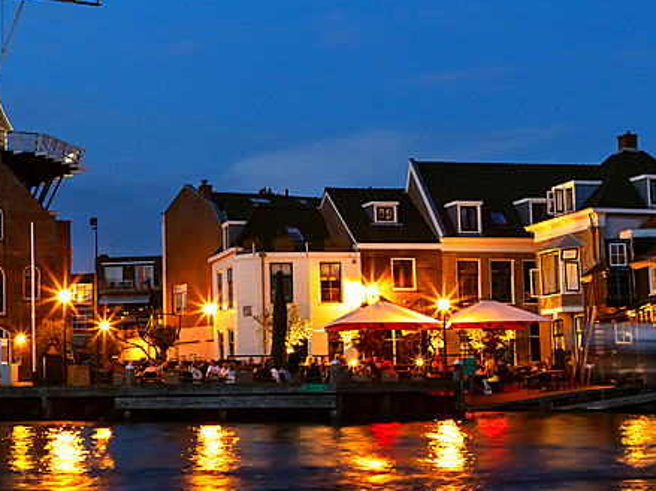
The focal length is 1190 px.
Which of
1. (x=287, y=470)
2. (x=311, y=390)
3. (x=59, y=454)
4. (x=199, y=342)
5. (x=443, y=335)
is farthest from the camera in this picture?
(x=199, y=342)

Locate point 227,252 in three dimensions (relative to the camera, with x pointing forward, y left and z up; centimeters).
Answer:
(5448, 459, -34)

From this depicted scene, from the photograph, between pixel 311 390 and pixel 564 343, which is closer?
pixel 311 390

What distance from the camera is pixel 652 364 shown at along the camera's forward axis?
2455 centimetres

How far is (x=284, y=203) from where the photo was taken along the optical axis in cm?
6186

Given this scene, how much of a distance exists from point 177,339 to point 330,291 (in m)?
9.77

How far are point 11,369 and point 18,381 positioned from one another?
3.06m

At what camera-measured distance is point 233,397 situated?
38609 mm

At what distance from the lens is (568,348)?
50.7m

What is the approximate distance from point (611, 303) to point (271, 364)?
45.3 feet

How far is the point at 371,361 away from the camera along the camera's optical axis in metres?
45.0

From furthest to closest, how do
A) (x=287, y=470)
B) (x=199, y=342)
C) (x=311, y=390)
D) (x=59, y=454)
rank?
(x=199, y=342), (x=311, y=390), (x=59, y=454), (x=287, y=470)

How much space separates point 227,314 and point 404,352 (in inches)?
351

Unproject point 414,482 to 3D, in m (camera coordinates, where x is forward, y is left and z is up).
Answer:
(19.21, -1.37, -3.78)

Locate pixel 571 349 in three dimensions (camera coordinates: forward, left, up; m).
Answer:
(50.37, -10.10, -4.34)

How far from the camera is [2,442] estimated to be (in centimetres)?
3045

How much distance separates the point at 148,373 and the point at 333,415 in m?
9.06

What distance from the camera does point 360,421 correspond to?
38.2 m

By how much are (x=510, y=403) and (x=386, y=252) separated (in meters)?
15.0

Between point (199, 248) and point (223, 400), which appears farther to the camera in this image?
point (199, 248)

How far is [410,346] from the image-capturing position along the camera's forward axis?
5070 cm

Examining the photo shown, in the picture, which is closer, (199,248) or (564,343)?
(564,343)

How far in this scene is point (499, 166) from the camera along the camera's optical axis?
189ft
